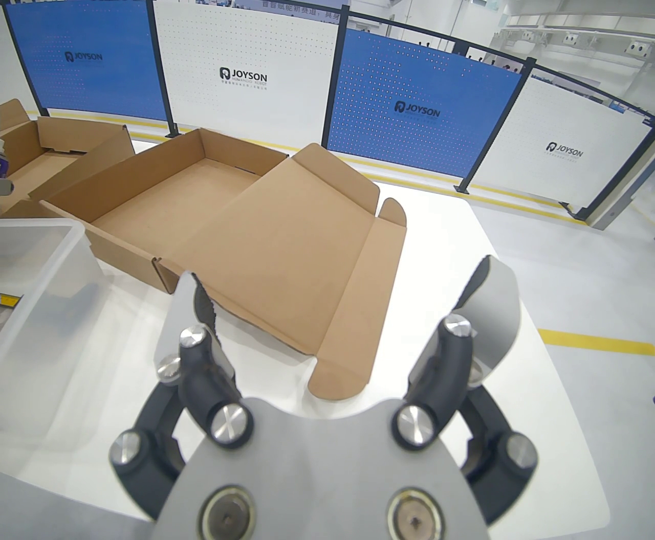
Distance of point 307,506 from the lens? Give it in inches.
1.8

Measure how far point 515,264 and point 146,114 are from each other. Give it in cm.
353.2

